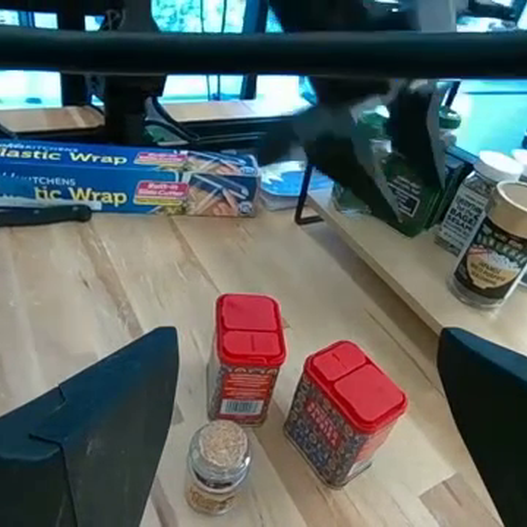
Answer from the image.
Calculate the gripper-frame translation, excluding approach, that aligns the gripper with the red-lidded square tin located at (x=350, y=403).
Answer: Move 43 mm right and 133 mm down.
Tell me the sideways distance I'd have to cover to line up with the tan-lidded jar located at (x=526, y=211).
Answer: For the tan-lidded jar located at (x=526, y=211): 204 mm right.
If the gripper moves 100 mm in the direction it points, is it still short of the tan-lidded jar located at (x=526, y=211), or not? Reply YES or NO.
Answer: YES
Moving forward 300 mm along where it's aimed, does the hand stay short of the red-lidded square tin located at (x=350, y=403)? Reply YES or NO.
Answer: NO
